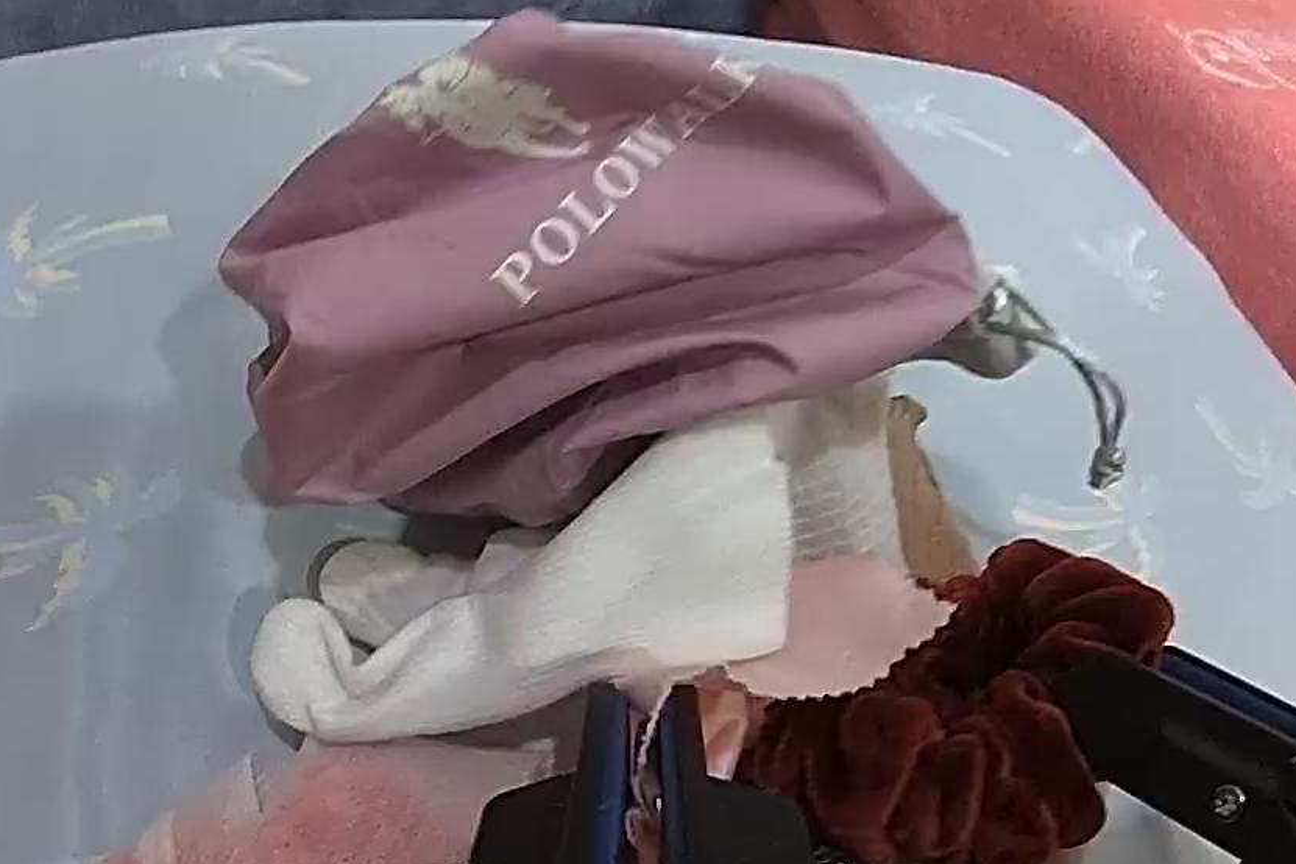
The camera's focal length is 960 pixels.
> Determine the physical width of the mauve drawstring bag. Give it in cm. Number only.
6.0
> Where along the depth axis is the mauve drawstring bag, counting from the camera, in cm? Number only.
12.4
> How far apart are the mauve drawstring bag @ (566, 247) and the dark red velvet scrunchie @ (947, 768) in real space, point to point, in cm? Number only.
9.2
